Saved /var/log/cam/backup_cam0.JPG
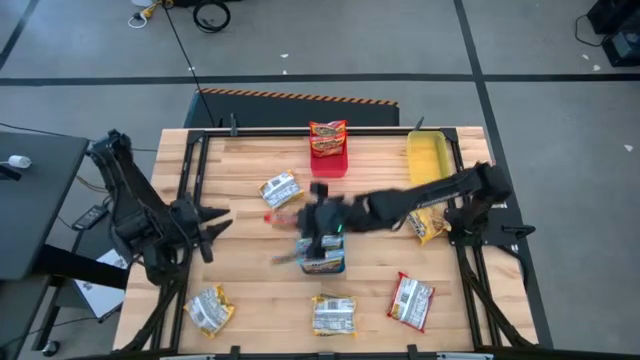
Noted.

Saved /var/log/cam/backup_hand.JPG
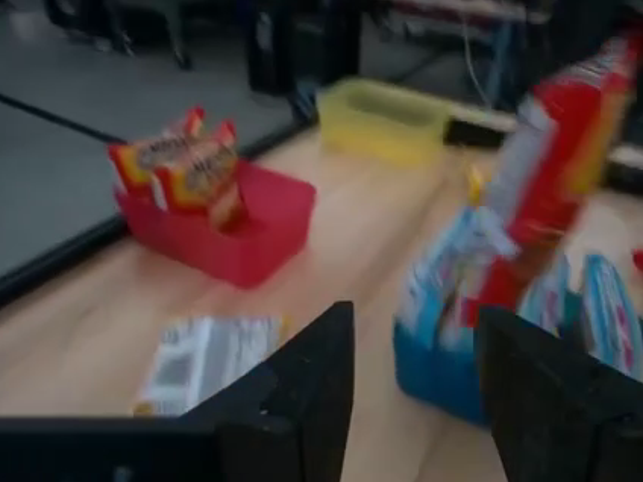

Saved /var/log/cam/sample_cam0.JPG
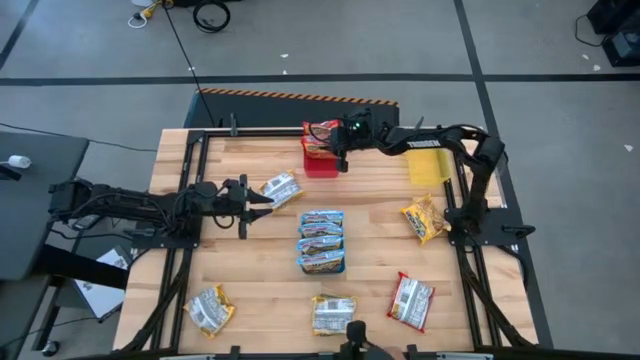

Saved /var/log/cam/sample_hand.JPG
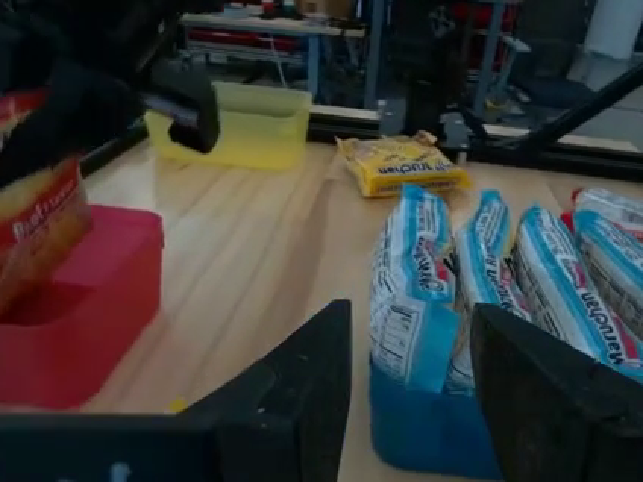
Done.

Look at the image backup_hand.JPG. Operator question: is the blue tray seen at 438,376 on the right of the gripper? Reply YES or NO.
YES.
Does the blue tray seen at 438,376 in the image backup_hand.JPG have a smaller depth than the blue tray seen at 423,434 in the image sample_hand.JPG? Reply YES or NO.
NO.
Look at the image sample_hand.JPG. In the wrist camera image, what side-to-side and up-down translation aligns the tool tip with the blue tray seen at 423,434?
13 mm right; 110 mm down.
